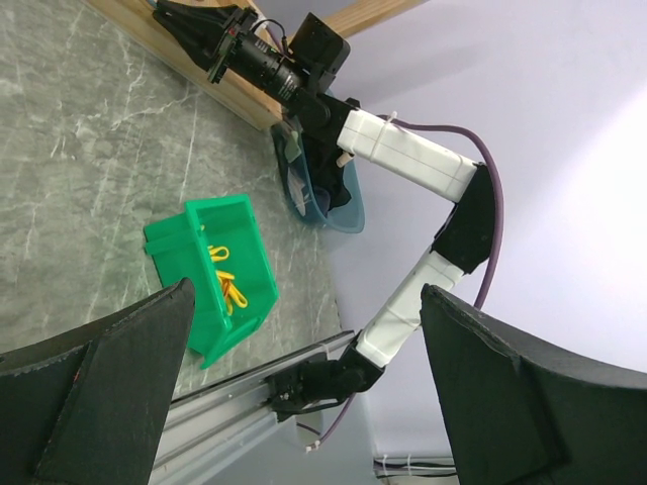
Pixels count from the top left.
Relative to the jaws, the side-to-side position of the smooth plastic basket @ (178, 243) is 150 mm left.
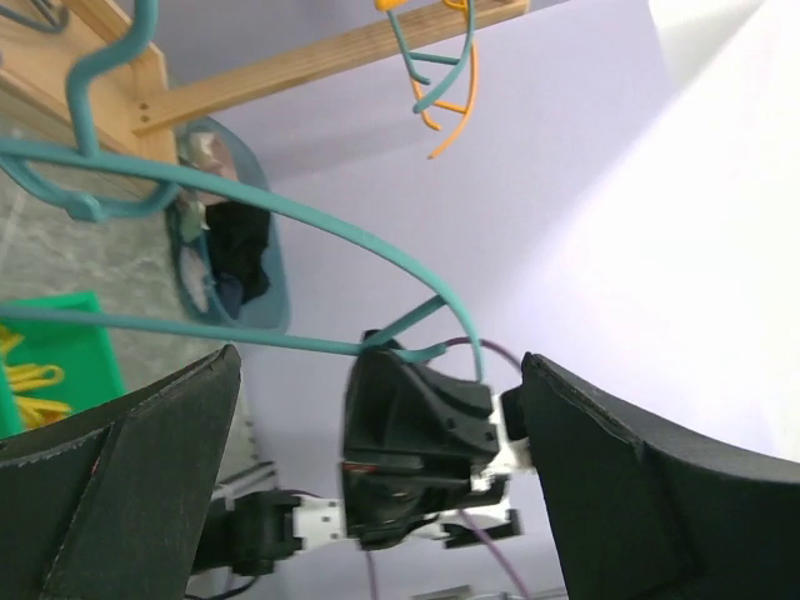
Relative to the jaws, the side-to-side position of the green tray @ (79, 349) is 290 mm left.
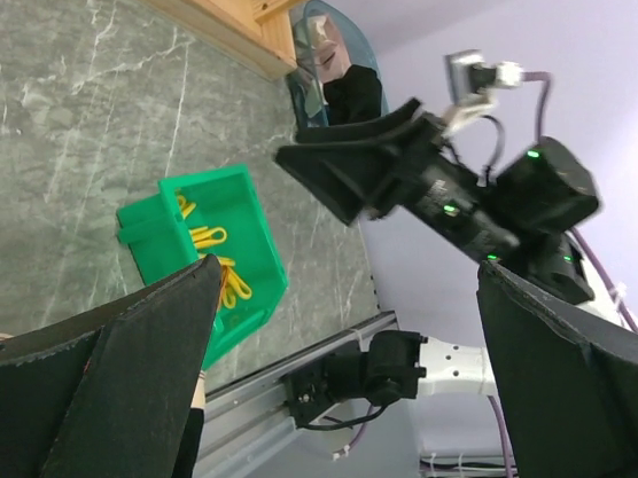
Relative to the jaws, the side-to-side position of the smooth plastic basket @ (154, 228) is 183 mm left.
